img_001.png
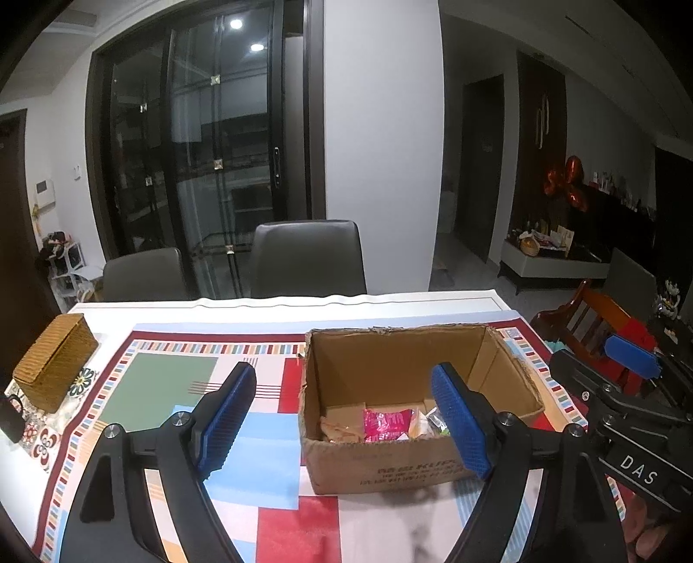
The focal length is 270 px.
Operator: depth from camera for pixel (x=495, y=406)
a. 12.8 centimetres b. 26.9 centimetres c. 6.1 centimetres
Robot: b.
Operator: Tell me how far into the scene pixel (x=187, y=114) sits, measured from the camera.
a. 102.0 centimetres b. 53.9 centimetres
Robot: a.
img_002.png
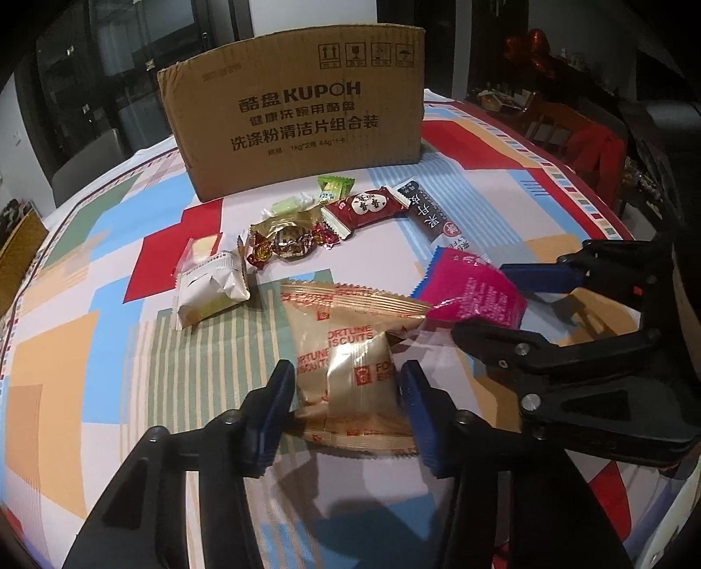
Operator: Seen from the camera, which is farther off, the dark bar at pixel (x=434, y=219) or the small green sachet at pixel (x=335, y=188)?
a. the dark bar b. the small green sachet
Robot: b.
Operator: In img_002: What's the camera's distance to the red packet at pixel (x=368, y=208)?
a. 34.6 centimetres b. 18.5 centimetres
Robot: b.
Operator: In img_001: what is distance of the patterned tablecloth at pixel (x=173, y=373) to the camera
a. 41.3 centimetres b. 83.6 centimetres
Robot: a.
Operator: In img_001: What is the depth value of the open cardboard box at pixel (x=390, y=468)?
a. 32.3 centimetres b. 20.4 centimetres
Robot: b.
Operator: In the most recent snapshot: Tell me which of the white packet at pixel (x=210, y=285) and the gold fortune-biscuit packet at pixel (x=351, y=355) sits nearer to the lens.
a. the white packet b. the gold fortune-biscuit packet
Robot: b.
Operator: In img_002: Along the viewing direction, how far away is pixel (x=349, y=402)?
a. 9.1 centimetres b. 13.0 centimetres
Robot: a.
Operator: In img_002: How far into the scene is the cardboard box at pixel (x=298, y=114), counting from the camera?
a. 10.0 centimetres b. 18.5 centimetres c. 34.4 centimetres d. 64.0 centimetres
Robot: b.
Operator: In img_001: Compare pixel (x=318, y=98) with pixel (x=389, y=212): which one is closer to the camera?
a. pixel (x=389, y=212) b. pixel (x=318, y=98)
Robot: b.
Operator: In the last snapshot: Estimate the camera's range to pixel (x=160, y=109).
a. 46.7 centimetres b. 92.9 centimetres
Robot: b.
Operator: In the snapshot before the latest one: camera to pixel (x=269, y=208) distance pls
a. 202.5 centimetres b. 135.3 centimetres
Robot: b.
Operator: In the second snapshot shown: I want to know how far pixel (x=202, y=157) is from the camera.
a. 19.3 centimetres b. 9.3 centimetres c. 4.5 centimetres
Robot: a.
